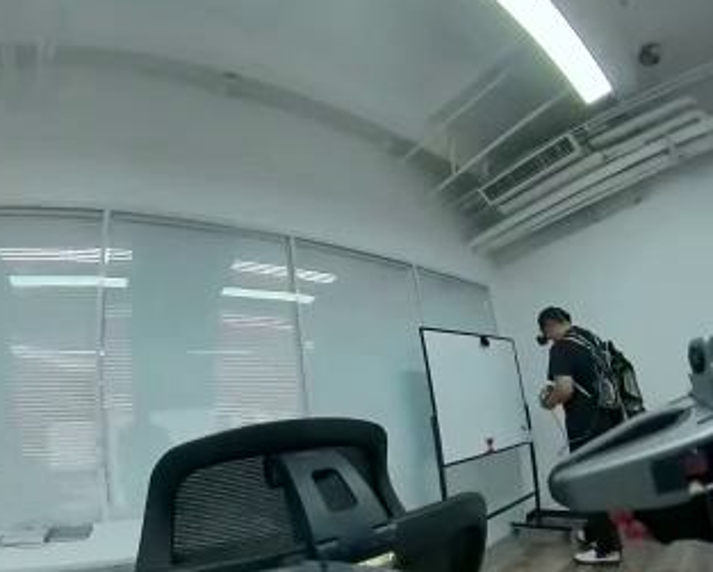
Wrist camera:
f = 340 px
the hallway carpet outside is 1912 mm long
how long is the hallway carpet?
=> the hallway carpet is 1912 mm long.
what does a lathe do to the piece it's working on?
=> spins it against a cutting tool
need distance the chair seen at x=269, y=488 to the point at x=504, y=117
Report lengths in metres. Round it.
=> approximately 3.2m
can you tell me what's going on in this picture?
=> someone in dark clothes with a backpack is standing by a whiteboard in a room with big glass panels, with a black mesh-backed chair up close.
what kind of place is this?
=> it looks like an office or meeting room with white walls and glass panels.
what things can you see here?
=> a chair, a whiteboard on a stand, a person with a backpack, glass panels, a ceiling light and pipes
